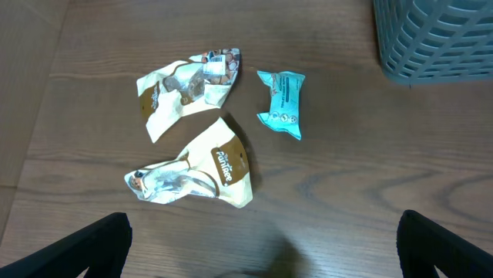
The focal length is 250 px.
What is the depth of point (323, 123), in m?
0.43
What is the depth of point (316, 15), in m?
0.49
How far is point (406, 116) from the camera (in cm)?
41.1
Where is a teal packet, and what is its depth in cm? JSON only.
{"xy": [281, 103], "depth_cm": 40.9}
